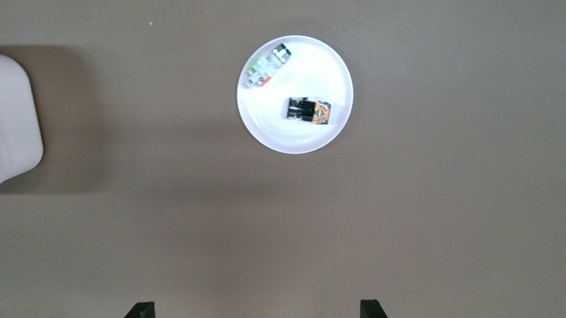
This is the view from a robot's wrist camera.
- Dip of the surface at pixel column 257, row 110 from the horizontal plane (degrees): 20
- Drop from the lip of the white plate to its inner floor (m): 0.014
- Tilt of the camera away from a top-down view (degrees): 13
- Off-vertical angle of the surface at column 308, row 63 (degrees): 80
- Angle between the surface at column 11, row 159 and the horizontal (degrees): 79
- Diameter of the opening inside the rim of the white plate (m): 0.172
